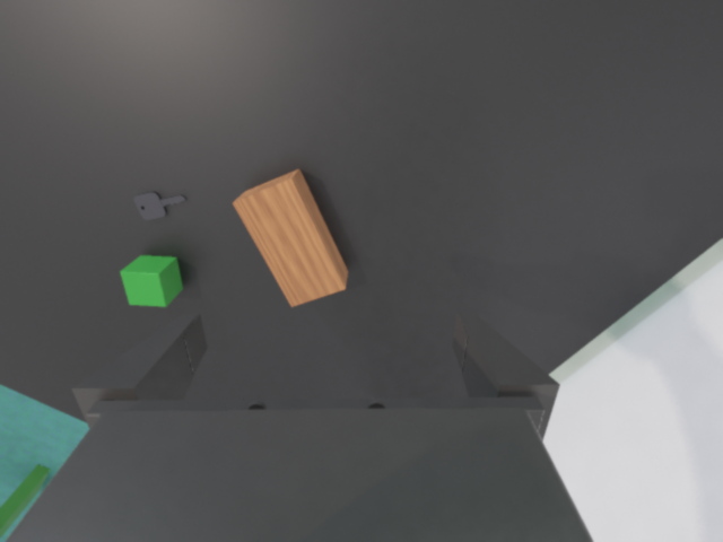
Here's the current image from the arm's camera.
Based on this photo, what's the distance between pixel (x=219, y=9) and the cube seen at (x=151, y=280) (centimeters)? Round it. Around 26 centimeters.
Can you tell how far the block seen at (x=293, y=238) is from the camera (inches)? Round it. The block seen at (x=293, y=238) sits about 14 inches away.
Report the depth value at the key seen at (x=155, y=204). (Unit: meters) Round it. 0.39 meters.
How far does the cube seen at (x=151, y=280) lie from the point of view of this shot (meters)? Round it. Maybe 0.39 meters.
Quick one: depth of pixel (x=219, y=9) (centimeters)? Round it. Maybe 32 centimeters.
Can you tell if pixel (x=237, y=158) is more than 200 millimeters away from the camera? yep
